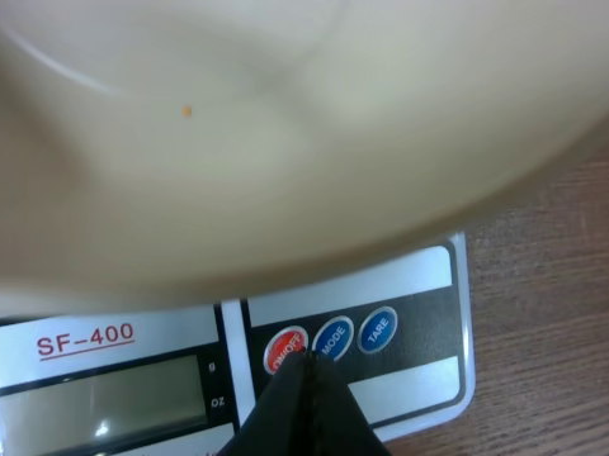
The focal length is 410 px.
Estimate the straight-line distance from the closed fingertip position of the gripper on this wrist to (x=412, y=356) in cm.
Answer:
4.7

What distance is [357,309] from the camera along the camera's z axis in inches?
4.83

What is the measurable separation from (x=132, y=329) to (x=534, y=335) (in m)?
0.146

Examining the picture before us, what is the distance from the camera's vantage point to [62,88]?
0.093 m

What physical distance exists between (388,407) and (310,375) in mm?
58

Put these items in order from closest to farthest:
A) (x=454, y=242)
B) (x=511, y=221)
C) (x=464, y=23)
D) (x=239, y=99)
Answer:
1. (x=464, y=23)
2. (x=239, y=99)
3. (x=454, y=242)
4. (x=511, y=221)

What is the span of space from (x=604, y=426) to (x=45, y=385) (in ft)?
0.667

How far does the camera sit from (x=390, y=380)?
0.127 metres

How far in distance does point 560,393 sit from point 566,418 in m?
0.011

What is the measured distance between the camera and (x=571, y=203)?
16.7 cm

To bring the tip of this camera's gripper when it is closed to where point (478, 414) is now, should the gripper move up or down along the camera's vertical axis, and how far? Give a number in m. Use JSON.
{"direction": "down", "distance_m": 0.037}

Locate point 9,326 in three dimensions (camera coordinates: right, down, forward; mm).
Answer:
(-71, 24, 100)

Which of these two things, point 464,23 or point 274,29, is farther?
point 274,29

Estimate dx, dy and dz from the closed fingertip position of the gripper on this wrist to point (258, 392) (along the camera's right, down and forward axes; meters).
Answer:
(-0.014, 0.013, 0.022)

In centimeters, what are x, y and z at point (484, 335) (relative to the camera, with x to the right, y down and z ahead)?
(6.8, 4.1, 15.4)

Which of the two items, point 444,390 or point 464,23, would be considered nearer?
point 464,23

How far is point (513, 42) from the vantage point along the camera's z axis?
0.064 metres

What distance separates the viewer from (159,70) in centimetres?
9.9

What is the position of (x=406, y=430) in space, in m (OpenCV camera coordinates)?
(0.033, 0.065, 0.130)

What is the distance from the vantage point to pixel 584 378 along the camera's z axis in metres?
0.164

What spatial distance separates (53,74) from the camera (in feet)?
0.306

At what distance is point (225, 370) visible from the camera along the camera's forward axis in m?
0.114

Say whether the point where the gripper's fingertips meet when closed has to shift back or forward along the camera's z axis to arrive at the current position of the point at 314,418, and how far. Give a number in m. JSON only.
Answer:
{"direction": "back", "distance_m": 0.027}

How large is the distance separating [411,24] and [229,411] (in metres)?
0.110

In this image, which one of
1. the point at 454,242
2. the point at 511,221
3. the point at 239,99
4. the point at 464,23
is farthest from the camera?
the point at 511,221

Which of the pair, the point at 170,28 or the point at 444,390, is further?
the point at 444,390

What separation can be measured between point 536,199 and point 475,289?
46 mm
